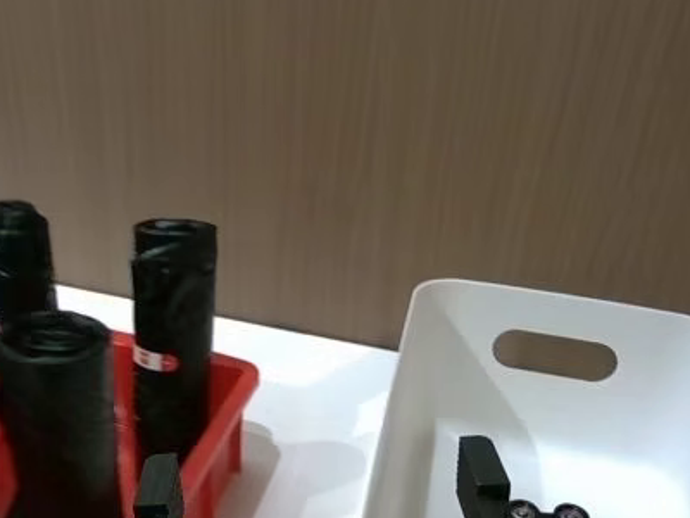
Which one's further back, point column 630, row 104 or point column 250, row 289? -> Point column 250, row 289 is further away.
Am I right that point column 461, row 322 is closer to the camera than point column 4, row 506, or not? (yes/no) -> no
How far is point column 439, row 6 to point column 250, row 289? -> I'd say 27.6 cm.
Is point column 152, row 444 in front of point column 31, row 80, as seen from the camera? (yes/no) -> yes
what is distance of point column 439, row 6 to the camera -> The camera is 46.3 cm from point column 439, row 6.
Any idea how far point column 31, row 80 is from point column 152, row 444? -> About 34.1 cm apart.
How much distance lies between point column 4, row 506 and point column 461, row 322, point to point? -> It's about 29.9 cm.
